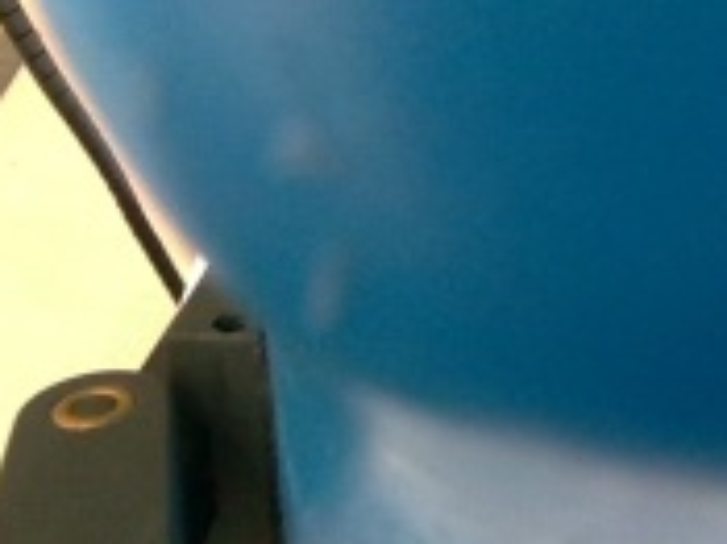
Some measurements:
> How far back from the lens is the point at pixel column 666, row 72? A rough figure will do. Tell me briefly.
44 mm from the camera.
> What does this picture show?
A blurry close-up of a large, smooth blue surface beside a dark gripper part with a brass-coloured ring, with a pale yellowish area and a dark cable at the left.
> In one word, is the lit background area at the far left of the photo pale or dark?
Pale
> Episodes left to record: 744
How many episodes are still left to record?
744 episodes
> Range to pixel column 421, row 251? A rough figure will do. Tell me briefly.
About 55 mm from the camera.
